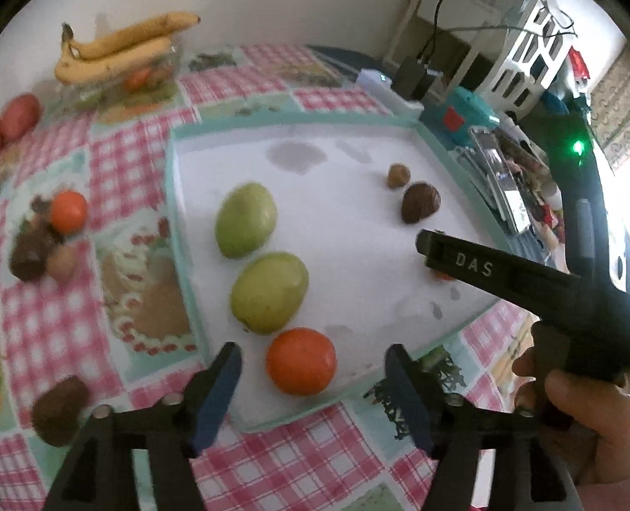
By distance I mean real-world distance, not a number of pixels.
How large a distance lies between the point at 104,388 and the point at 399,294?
0.222 m

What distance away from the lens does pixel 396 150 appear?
0.288 meters

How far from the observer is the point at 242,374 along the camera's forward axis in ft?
0.460

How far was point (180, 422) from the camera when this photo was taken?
2.36 inches

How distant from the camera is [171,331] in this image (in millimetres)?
142

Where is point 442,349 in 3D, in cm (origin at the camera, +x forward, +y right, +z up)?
(18.5, 10.3, -7.4)

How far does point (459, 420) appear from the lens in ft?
0.191

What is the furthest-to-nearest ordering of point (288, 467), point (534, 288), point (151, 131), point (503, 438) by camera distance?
point (151, 131)
point (288, 467)
point (534, 288)
point (503, 438)

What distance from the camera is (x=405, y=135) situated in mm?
305

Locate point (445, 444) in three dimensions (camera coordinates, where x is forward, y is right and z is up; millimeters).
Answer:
(52, 37, -52)

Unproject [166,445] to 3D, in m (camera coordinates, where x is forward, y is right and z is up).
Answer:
(0.048, -0.040, -0.049)

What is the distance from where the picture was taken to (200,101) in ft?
0.795

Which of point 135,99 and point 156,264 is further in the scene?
point 135,99

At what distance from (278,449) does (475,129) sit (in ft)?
1.378

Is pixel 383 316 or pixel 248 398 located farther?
pixel 383 316

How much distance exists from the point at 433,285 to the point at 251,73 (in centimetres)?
36.6

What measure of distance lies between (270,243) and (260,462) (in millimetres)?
147

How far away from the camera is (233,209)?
0.152m

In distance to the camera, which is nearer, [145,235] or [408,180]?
[145,235]

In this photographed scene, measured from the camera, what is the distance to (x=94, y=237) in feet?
0.500

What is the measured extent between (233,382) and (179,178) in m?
0.172

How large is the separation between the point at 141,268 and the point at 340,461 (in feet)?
0.605

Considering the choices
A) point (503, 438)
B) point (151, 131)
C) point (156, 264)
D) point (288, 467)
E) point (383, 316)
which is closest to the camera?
point (503, 438)
